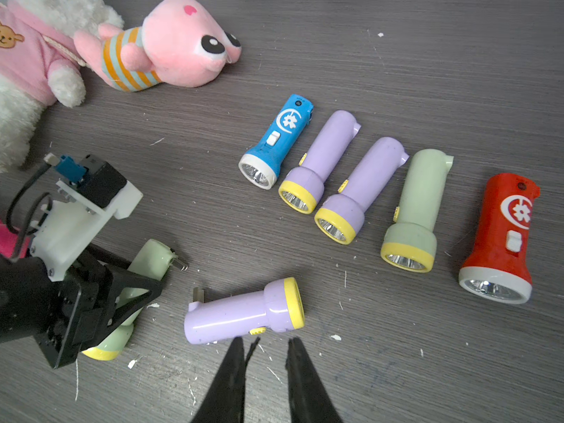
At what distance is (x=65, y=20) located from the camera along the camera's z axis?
335 mm

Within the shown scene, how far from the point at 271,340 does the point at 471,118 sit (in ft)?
1.108

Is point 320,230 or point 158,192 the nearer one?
point 320,230

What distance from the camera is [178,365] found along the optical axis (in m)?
0.256

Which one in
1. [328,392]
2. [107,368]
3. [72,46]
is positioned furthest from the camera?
[72,46]

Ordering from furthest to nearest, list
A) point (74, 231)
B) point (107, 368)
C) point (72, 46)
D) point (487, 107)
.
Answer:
1. point (72, 46)
2. point (487, 107)
3. point (107, 368)
4. point (74, 231)

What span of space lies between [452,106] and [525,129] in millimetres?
78

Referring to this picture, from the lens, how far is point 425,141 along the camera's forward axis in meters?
0.295

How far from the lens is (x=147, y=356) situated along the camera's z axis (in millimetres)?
262

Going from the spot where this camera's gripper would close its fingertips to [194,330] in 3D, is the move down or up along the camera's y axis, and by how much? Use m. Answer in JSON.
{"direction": "down", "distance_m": 0.059}

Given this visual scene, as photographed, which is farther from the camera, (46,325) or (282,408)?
(282,408)

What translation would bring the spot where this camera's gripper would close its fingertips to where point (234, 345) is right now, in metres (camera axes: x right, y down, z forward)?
(-0.013, -0.006, -0.010)

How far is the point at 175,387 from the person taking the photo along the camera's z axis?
0.250 metres

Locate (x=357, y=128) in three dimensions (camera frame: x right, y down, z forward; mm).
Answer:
(85, -88, 275)

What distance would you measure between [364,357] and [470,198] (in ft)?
0.643

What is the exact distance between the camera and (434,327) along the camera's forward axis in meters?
0.238

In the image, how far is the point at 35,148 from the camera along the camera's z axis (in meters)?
0.372

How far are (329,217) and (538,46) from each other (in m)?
0.346

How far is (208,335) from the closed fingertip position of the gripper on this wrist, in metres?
0.165

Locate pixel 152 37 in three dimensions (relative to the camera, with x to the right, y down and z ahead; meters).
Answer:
(-0.156, -0.195, 0.279)

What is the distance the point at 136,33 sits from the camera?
30.1cm

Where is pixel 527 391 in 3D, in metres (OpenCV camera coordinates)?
(0.215, 0.147, 0.217)

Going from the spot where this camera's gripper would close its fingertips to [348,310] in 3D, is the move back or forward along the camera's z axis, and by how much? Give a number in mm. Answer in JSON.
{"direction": "forward", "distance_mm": 157}

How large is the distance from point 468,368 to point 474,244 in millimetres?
107

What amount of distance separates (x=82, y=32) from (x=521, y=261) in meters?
0.541

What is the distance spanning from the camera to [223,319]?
22.9 centimetres

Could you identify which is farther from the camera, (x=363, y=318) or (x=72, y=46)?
(x=72, y=46)
